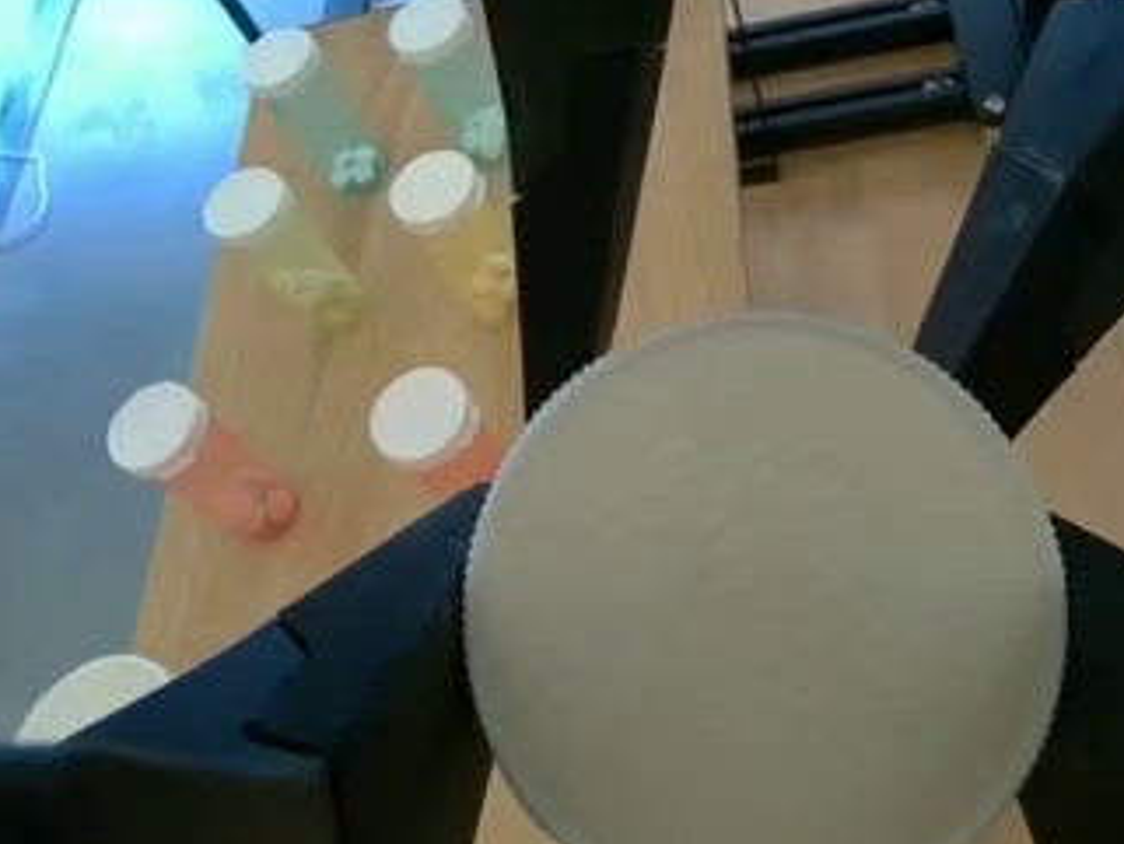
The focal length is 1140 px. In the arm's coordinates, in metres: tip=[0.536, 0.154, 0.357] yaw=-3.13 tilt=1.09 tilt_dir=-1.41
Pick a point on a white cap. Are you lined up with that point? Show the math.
White cap: at (425, 418)
Spot straight below the gripper: (754, 546)
Gap right in the image ≈ -0.105 m
Gap up in the image ≈ 0.122 m
Image right, in the arm's axes = (cos(yaw), sin(yaw)) = (cos(-3.13), sin(-3.13)) = (-1.000, -0.012)
Image up, in the arm's axes = (-sin(yaw), cos(yaw)) = (0.012, -1.000)
Move = gap right × image right + gap up × image up = -0.105 × (-1.000, -0.012) + 0.122 × (0.012, -1.000) = (0.106, -0.121) m
New position = tip + move = (0.536, 0.154) + (0.106, -0.121) = (0.642, 0.033) m
Length of the move = √(0.106² + (-0.121)²) = 0.161 m
Lined up (within 0.02 m)? 0.161 ≥ 0.02, so no
